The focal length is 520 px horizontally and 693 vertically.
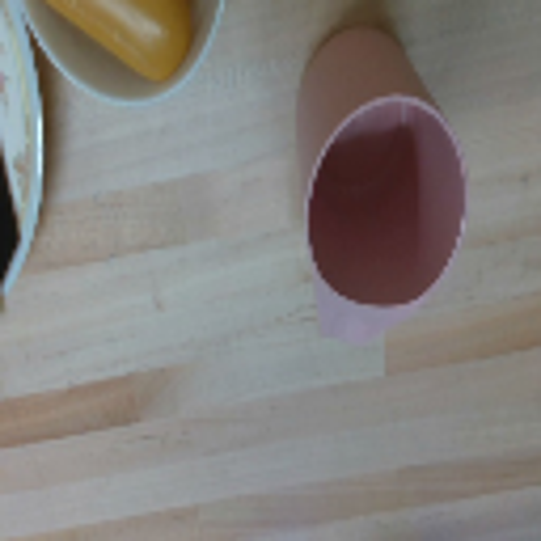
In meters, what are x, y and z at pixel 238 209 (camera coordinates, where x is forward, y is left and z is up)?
(0.347, 0.022, 0.030)

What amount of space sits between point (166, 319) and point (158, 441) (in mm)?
90

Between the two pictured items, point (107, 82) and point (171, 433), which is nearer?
point (107, 82)

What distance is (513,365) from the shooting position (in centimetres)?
39.0

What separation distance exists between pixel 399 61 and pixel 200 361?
217 millimetres

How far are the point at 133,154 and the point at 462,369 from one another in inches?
10.35

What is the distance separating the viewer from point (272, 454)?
1.401 feet

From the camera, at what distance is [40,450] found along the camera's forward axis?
1.401 ft

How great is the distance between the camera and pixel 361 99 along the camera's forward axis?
234 millimetres

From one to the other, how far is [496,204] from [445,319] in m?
0.070

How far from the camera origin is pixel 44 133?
0.334 m

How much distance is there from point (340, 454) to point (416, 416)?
65mm

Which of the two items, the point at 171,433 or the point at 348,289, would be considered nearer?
the point at 348,289

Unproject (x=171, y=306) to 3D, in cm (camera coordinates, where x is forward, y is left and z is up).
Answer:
(37.4, 7.2, -2.0)

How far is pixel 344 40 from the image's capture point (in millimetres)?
297

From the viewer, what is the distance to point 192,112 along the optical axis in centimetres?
32.4

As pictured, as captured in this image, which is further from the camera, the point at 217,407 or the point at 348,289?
the point at 217,407

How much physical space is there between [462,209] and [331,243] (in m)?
0.071

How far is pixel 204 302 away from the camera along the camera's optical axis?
37.2 cm

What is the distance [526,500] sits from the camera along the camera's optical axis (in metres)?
0.441

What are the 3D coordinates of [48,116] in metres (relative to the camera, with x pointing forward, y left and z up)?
(0.329, 0.139, 0.072)
